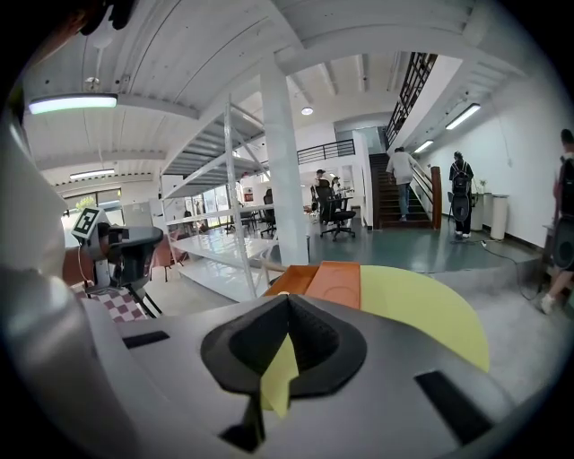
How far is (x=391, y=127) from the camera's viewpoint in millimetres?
3882

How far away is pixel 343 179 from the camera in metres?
5.978

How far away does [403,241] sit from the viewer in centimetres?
185.6

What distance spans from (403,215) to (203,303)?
4.158 metres

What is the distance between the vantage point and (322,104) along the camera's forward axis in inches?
197.33

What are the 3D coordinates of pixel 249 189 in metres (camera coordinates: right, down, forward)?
(-0.363, -0.351, 1.188)

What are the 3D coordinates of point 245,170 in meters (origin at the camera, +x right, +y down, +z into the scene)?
(-0.497, -0.644, 1.420)

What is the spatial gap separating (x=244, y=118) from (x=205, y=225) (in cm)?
615.0

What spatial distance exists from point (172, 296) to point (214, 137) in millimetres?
2183

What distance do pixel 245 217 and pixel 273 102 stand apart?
3398 mm

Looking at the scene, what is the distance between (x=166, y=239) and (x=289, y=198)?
92.98 inches

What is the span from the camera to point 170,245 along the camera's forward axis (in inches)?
76.38

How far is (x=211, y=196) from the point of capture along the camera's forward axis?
6.165m

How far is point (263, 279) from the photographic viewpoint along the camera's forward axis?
5.059 ft

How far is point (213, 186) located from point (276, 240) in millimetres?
1330

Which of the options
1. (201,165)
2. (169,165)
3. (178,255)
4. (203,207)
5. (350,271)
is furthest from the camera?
(203,207)

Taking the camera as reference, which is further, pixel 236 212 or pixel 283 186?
pixel 283 186

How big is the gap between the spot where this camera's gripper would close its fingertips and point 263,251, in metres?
1.203

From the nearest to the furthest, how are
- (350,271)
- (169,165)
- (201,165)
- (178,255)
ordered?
(350,271), (169,165), (201,165), (178,255)

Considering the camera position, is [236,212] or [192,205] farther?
[192,205]

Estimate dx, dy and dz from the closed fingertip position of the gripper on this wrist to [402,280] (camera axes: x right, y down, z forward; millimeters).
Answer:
(426, 142, 291)

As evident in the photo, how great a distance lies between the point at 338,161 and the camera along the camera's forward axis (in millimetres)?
5919

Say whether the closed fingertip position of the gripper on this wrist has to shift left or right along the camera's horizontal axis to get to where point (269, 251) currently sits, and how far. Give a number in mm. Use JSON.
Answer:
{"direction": "left", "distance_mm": 193}

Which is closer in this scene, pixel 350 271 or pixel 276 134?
pixel 350 271

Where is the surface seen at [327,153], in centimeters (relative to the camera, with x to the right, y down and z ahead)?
(196.5, -379.1, 627.3)

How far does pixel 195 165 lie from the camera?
72.21 inches

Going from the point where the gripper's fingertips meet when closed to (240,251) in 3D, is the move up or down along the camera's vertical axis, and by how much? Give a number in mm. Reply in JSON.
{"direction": "down", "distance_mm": 133}
